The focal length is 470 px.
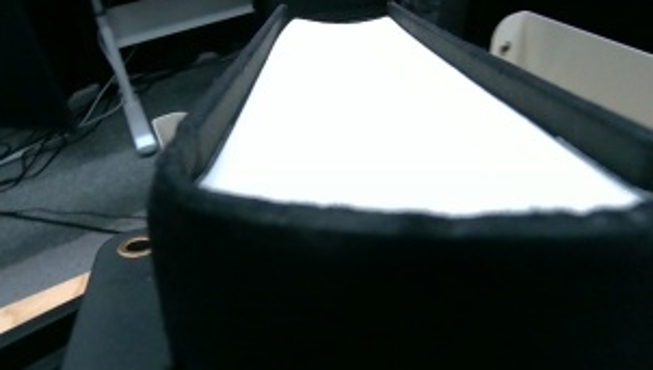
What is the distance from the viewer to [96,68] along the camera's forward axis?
1.83 meters

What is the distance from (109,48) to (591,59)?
1748mm

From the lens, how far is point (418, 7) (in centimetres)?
203.6

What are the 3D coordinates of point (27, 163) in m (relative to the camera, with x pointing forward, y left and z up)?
(1.595, 1.040, 0.075)

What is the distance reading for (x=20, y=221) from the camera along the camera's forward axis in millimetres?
1370

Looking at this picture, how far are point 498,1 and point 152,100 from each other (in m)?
1.34

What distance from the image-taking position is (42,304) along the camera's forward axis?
356 mm

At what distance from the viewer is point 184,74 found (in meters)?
2.07

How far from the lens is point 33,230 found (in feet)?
4.40

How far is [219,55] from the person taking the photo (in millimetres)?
2166

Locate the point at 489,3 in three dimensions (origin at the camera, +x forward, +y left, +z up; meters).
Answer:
(1.344, -0.467, 0.520)

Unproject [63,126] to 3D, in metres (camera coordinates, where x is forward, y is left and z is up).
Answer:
(1.542, 0.880, 0.196)

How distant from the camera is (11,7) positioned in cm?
126.3

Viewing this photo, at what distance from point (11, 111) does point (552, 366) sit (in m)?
1.86

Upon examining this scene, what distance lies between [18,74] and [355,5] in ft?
3.50

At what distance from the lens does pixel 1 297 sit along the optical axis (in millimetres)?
1159

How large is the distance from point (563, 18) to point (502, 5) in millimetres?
191
